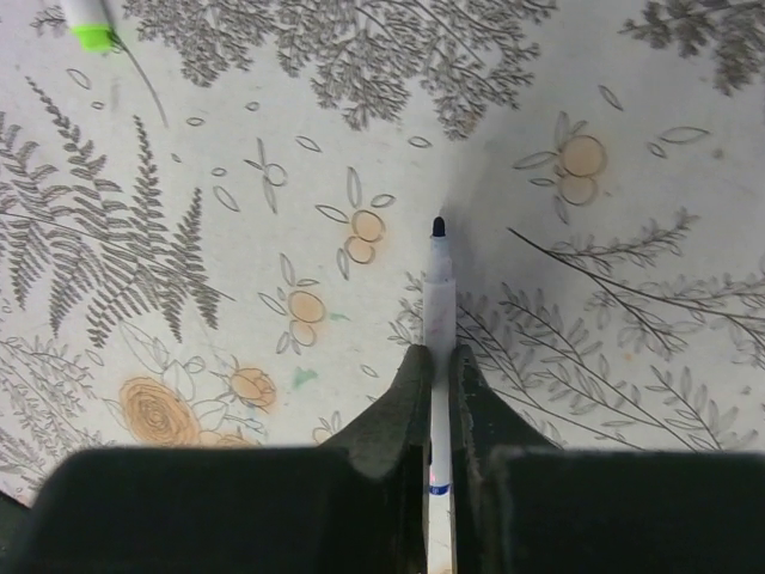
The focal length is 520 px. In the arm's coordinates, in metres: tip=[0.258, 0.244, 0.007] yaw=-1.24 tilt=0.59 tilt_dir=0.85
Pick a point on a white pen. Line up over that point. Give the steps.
White pen: at (438, 286)
Spot straight below the gripper: (446, 349)
Offset right in the image ≈ -0.001 m
Offset up in the image ≈ 0.022 m
Image right, in the arm's axes = (cos(yaw), sin(yaw)) = (cos(-1.24), sin(-1.24)) = (0.325, -0.946)
Image up, in the arm's axes = (-sin(yaw), cos(yaw)) = (0.946, 0.325)
Move = offset right × image right + offset up × image up = -0.001 × (0.325, -0.946) + 0.022 × (0.946, 0.325) = (0.020, 0.008) m
New position = tip + move = (0.258, 0.244) + (0.020, 0.008) = (0.278, 0.252) m
Distance to move = √(0.020² + 0.008²) = 0.022 m
Lined up before moving (within 0.02 m)? 0.022 ≥ 0.02, so no
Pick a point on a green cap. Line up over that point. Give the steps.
Green cap: at (92, 35)
Spot straight below the gripper: (446, 349)
Offset right in the image ≈ -0.101 m
Offset up in the image ≈ 0.088 m
Image right, in the arm's axes = (cos(yaw), sin(yaw)) = (cos(-1.24), sin(-1.24)) = (0.325, -0.946)
Image up, in the arm's axes = (-sin(yaw), cos(yaw)) = (0.946, 0.325)
Move = offset right × image right + offset up × image up = -0.101 × (0.325, -0.946) + 0.088 × (0.946, 0.325) = (0.050, 0.124) m
New position = tip + move = (0.258, 0.244) + (0.050, 0.124) = (0.308, 0.368) m
Distance to move = √(0.050² + 0.124²) = 0.134 m
Lined up before moving (within 0.02 m)? 0.134 ≥ 0.02, so no
